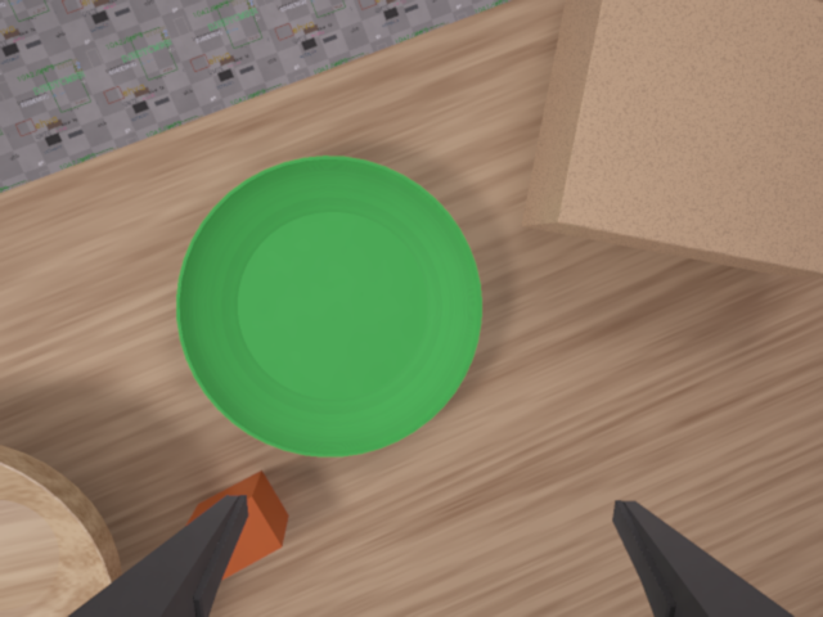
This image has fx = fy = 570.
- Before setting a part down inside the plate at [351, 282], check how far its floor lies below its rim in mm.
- Approximately 22 mm
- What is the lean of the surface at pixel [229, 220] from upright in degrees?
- Approximately 55°
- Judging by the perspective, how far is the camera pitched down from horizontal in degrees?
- Approximately 81°
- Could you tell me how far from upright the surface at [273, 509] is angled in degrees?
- Approximately 0°
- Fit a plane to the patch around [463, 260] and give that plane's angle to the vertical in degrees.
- Approximately 47°
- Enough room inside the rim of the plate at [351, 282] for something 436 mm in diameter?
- No
